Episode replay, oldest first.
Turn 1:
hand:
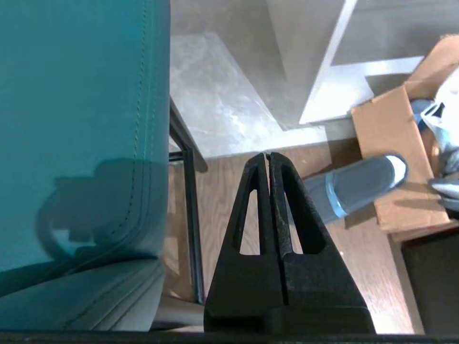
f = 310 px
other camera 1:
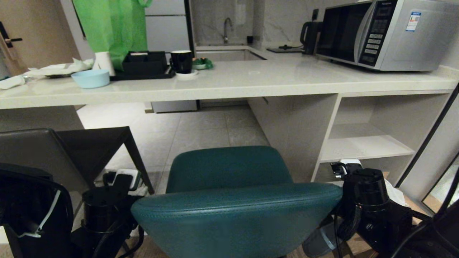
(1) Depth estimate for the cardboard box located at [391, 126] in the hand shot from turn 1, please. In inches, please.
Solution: 24.3 in
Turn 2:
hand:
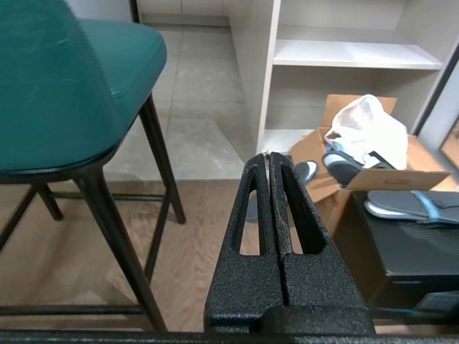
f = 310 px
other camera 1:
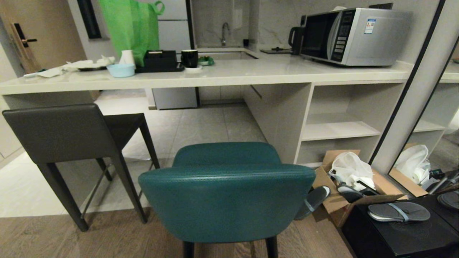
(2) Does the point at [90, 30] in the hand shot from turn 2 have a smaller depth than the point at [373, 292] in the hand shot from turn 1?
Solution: yes
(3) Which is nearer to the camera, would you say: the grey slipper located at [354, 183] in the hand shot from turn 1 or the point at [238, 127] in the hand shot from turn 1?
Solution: the grey slipper located at [354, 183] in the hand shot from turn 1
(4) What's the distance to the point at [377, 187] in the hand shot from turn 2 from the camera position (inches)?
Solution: 30.2 in
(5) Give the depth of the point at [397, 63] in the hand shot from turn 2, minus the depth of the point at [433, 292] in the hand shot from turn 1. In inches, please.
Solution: 11.7 in
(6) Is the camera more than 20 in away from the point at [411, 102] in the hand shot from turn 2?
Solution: yes
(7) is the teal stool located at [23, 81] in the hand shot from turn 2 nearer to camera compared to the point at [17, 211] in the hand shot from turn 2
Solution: yes
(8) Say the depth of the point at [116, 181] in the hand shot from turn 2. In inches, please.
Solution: 44.5 in
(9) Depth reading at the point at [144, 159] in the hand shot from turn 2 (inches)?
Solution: 48.4 in
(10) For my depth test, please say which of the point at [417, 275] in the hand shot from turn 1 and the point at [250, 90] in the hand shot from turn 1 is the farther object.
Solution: the point at [250, 90] in the hand shot from turn 1
